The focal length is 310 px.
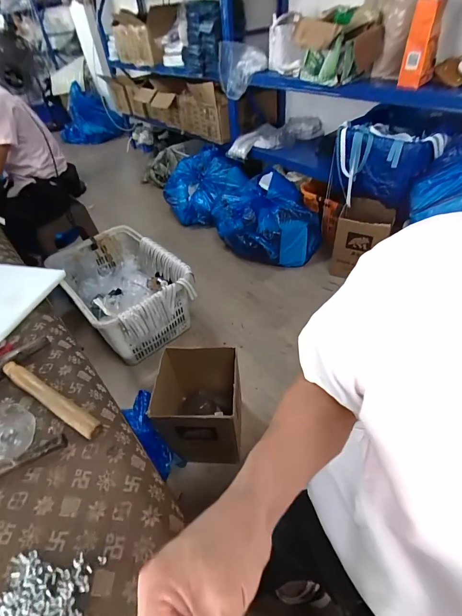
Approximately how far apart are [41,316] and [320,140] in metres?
2.176

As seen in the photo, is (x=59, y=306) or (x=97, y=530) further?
(x=59, y=306)

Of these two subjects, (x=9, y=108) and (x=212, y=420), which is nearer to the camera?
(x=212, y=420)

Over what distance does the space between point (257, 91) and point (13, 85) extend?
1.580 meters

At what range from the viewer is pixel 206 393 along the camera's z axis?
4.047 ft

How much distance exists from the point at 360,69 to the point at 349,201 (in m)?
0.578

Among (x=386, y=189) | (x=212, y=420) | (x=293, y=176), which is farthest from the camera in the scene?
(x=293, y=176)

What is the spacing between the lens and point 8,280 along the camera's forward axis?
68.6 centimetres

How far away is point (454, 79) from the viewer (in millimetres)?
1239

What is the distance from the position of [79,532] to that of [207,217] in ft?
6.629

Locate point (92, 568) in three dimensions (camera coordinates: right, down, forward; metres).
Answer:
(-0.149, 0.279, 0.337)

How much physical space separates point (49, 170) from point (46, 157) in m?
0.065

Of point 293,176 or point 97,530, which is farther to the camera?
point 293,176

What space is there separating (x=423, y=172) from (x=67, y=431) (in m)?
1.537

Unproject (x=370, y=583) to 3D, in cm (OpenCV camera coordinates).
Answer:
(15.6, 30.7, 35.1)

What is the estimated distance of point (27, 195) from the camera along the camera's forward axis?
1.363 m

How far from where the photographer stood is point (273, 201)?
1780 millimetres

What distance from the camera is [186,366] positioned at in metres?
1.073

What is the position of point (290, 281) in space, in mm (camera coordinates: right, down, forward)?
(326, -147, 1735)

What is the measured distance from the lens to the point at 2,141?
1.176 metres

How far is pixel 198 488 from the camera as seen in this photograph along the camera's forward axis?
1063mm

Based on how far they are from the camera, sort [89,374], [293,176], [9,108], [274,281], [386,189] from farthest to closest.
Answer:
[293,176] → [274,281] → [386,189] → [9,108] → [89,374]

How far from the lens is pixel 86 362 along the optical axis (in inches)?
22.68
